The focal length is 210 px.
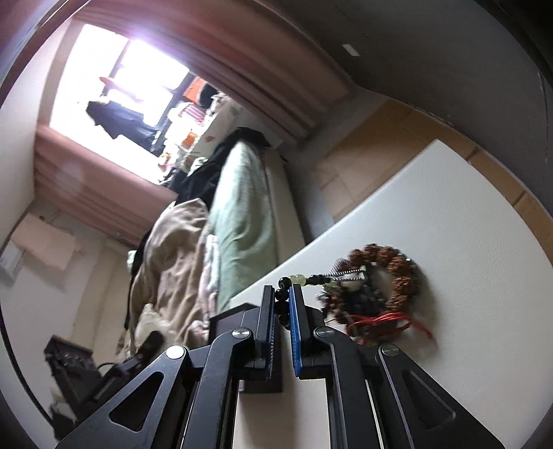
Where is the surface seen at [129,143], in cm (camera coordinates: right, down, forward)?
(-165.1, -104.2, 175.2)

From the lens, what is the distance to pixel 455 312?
4.78 inches

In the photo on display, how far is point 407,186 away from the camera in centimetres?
20.7

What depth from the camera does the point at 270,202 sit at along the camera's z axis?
0.865 metres

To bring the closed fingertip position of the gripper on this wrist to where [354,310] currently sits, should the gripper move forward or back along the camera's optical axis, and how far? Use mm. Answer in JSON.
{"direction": "forward", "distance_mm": 55}

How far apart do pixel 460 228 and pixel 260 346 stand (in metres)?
0.192

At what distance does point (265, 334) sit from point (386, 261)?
0.467 feet

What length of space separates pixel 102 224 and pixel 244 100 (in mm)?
1983

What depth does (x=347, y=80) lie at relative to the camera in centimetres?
116.1

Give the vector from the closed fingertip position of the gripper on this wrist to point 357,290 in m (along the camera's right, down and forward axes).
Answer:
(0.074, 0.014, 0.060)

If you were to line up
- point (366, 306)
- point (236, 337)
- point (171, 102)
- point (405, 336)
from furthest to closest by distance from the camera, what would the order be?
1. point (171, 102)
2. point (366, 306)
3. point (405, 336)
4. point (236, 337)

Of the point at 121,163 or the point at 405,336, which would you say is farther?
the point at 121,163

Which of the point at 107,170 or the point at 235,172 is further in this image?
the point at 107,170

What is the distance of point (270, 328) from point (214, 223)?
0.687 meters

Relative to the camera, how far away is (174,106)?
195.8 cm

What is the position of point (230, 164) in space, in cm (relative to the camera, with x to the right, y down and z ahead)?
(-23.7, -35.9, 97.8)

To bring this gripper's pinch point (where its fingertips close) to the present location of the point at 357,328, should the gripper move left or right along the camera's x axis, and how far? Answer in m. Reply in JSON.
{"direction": "right", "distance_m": 0.069}

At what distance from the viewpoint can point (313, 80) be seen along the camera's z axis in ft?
3.743

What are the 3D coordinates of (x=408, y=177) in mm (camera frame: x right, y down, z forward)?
(150, -70, 208)

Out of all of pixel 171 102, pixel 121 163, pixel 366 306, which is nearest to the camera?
pixel 366 306

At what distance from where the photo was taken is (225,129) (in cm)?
144.7

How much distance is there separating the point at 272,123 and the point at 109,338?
2.415 m

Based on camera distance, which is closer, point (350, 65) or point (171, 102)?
point (350, 65)

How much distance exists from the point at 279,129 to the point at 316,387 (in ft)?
4.926

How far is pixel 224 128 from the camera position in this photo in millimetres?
1443

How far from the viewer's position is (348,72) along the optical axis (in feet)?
3.638

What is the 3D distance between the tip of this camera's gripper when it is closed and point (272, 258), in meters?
0.507
